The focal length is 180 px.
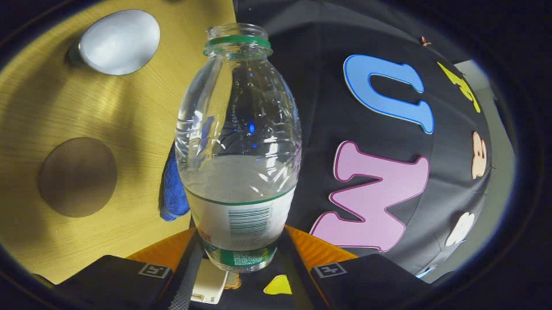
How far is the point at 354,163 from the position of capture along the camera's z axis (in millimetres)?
413

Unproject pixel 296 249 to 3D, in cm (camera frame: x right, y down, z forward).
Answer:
(1.7, 7.2, 10.2)

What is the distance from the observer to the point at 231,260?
104mm

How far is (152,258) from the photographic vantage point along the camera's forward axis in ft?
0.213

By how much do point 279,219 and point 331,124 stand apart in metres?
0.379

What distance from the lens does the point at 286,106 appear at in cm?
8.0

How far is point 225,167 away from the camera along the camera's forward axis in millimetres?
75

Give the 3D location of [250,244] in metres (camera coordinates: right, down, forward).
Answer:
(-0.014, 0.065, 0.098)

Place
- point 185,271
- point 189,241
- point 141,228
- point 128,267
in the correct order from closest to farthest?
point 128,267, point 185,271, point 189,241, point 141,228

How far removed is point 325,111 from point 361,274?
1.402 ft

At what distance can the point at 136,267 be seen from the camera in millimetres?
46

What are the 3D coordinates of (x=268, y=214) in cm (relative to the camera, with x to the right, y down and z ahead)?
(-0.3, 3.6, 8.9)

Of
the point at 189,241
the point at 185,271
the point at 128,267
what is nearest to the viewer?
the point at 128,267

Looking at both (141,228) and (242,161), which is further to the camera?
(141,228)

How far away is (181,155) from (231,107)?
0.038m

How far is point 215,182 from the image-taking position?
7.6 centimetres

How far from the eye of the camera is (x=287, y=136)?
8.2 centimetres

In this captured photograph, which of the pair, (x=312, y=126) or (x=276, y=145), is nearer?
(x=276, y=145)

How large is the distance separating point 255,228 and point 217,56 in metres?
0.108

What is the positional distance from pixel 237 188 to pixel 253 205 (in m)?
0.014

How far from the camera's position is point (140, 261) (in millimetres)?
57

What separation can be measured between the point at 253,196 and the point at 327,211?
0.389 metres

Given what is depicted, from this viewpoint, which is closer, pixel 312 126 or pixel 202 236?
pixel 202 236
